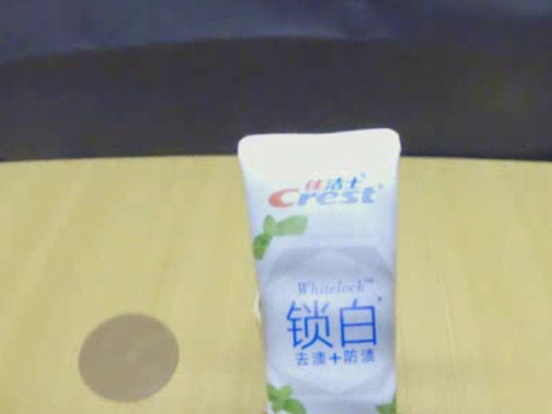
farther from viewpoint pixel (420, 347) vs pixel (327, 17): Pixel (327, 17)
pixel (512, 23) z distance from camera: 12 inches
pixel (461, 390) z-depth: 10 inches
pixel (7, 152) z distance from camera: 19 inches
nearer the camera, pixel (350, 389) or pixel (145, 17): Pixel (350, 389)
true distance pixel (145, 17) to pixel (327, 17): 6 inches
